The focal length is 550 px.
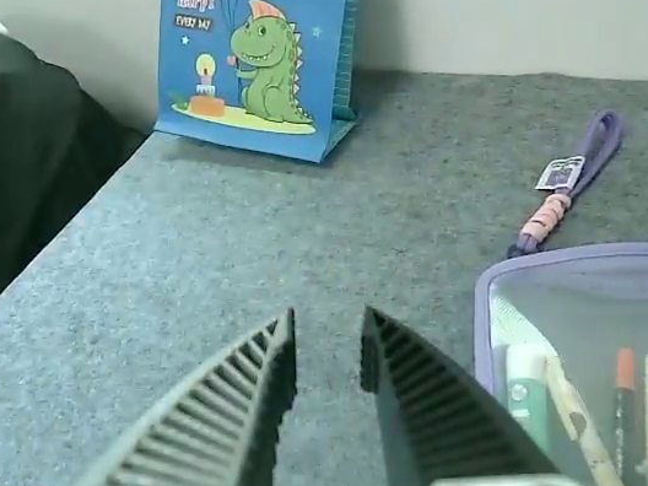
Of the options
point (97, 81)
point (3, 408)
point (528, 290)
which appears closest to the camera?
point (528, 290)

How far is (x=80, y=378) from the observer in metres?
0.38

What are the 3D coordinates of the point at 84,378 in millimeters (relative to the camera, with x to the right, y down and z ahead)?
(-161, 91, 380)

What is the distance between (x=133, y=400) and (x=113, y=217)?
194 millimetres

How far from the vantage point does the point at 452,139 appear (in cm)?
46.2

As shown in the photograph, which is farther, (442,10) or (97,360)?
(442,10)

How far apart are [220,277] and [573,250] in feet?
0.81

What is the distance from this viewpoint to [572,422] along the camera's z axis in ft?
0.93

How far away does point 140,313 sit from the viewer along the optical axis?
40.9 centimetres

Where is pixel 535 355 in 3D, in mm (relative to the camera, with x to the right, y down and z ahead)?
(117, 62, 305)

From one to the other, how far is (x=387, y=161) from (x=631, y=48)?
0.715 feet

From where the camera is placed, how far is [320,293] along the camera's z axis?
0.38 m

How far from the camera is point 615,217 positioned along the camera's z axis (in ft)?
1.21

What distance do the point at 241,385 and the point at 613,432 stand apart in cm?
24.9

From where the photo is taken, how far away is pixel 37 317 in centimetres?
43.1

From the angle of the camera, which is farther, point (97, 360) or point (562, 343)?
point (97, 360)

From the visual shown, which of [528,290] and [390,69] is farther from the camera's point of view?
[390,69]

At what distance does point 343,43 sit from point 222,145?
156 millimetres

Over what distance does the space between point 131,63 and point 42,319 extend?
37.2cm

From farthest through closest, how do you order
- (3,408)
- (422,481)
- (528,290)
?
(3,408), (528,290), (422,481)

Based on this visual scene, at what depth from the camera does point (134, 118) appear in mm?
753

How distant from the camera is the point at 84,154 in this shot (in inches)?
24.57

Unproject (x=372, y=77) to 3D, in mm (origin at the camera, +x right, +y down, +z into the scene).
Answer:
(49, -166, 555)
